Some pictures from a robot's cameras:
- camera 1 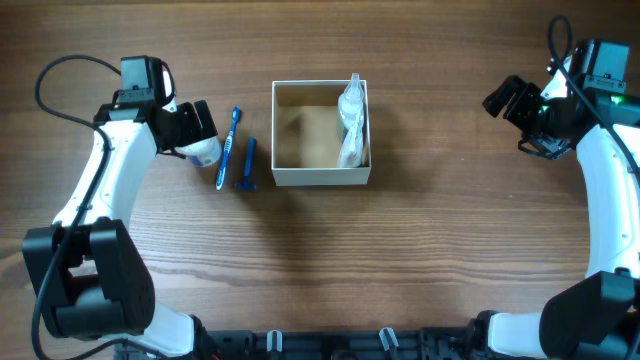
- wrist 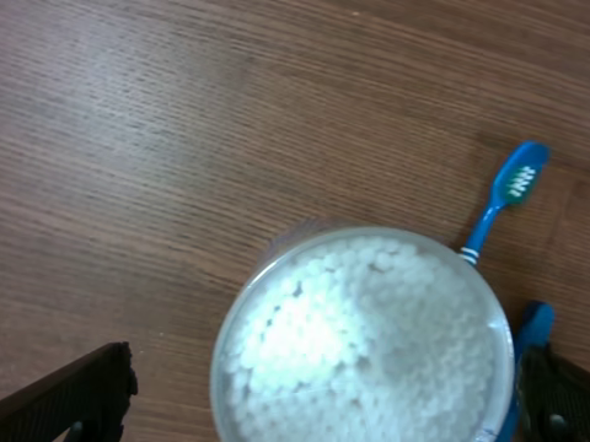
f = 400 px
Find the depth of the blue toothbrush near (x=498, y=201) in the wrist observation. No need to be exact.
7 in.
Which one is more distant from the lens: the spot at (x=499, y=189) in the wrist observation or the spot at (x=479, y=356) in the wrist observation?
The spot at (x=499, y=189) in the wrist observation.
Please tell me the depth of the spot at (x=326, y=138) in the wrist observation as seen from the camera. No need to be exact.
7 in.
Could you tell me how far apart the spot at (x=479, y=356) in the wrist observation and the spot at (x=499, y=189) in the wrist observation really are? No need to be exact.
4 in.
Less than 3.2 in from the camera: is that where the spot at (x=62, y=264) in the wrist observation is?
No.
